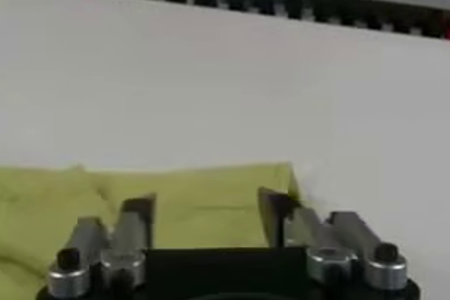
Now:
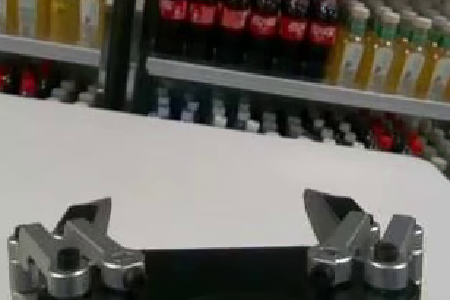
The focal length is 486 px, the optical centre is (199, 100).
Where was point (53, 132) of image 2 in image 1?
[125, 25]
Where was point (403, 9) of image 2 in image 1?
out of view
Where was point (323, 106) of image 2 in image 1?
[393, 7]
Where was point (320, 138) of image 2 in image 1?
hidden
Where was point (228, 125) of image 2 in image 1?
hidden
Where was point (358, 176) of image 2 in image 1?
[446, 68]
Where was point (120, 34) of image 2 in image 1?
out of view
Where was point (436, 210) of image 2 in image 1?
out of view
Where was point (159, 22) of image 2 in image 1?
out of view
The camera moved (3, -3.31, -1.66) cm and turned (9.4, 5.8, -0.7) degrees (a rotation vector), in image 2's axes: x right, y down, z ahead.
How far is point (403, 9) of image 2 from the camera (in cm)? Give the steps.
Match in image 1: out of view, so can't triangulate
Estimated depth ≈ 119.0 cm
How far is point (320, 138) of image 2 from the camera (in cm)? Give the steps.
Match in image 1: hidden, so can't triangulate
Estimated depth ≈ 125.7 cm
